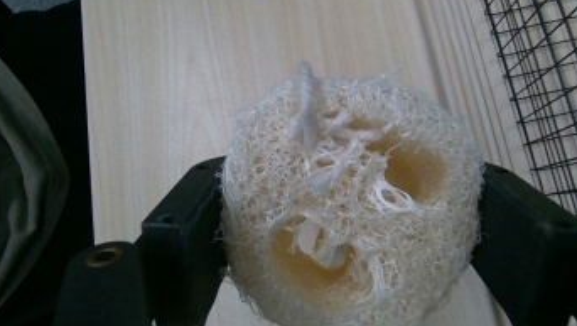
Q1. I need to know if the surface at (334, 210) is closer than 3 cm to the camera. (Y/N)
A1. N

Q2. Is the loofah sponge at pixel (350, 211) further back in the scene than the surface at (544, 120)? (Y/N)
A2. N

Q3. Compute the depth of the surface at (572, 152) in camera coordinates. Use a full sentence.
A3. In this image, the depth of the surface at (572, 152) is roughly 18.3 cm.

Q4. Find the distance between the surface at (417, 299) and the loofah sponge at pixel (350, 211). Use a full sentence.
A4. The Euclidean distance from the surface at (417, 299) to the loofah sponge at pixel (350, 211) measures 2.4 cm.

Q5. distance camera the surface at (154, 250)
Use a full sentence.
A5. The distance between the lens and the surface at (154, 250) is 7.0 cm.

